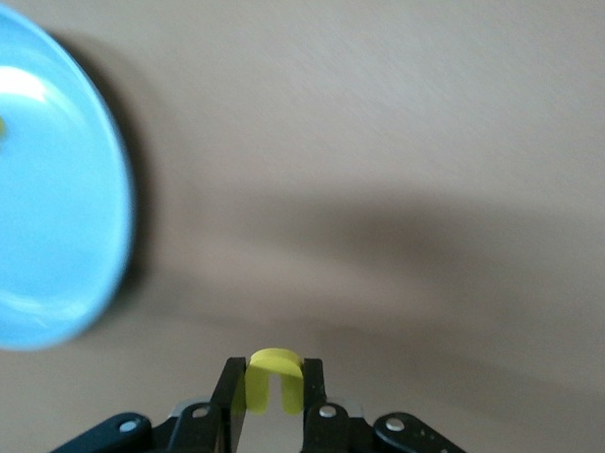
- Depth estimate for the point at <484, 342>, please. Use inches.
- About 7.8 inches from the camera.
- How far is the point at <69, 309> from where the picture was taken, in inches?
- Looks like 9.1 inches.
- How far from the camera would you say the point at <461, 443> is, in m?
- It's 0.212 metres away.
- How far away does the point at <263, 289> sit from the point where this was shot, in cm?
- I'd estimate 22.0 centimetres.
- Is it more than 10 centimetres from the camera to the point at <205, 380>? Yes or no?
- yes
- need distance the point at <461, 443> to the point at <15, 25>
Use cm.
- I'd say 32.4 centimetres.
